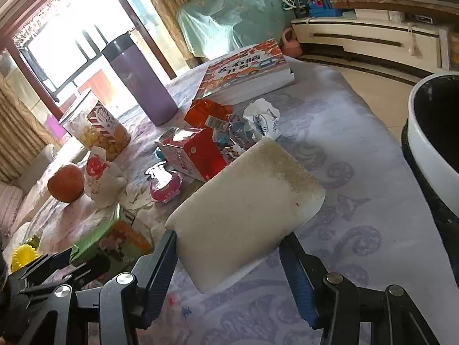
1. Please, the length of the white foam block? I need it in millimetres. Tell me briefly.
Best guess, 81 mm.
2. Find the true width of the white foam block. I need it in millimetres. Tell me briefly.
Around 49 mm, I'd say.
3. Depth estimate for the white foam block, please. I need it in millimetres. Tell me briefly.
Somewhere near 111 mm.
